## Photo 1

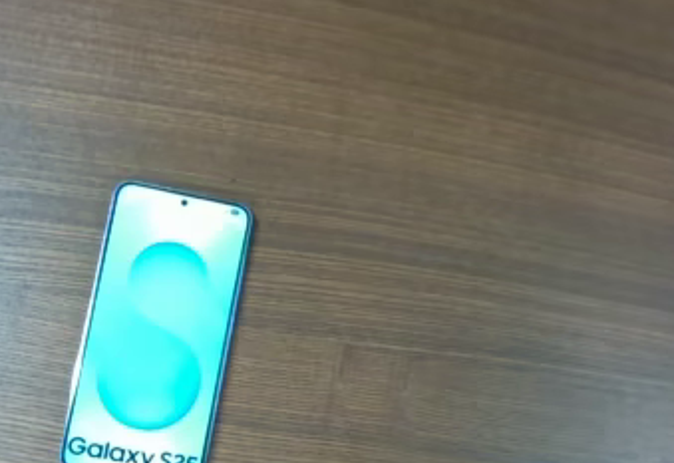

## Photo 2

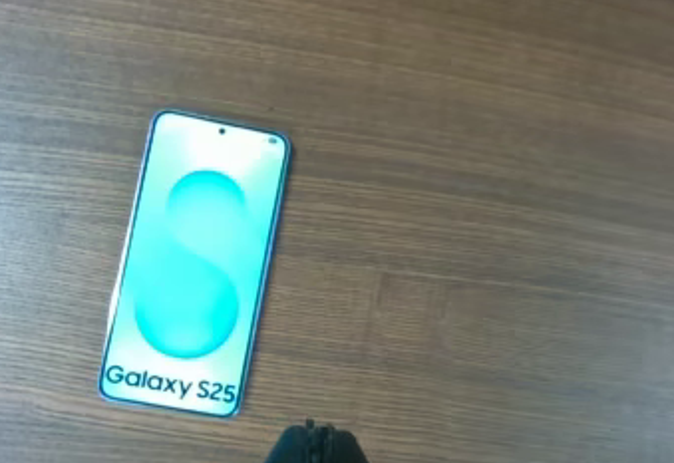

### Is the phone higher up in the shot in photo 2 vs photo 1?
Yes.

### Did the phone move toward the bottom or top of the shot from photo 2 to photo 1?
Bottom.

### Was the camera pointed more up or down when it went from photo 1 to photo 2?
Down.

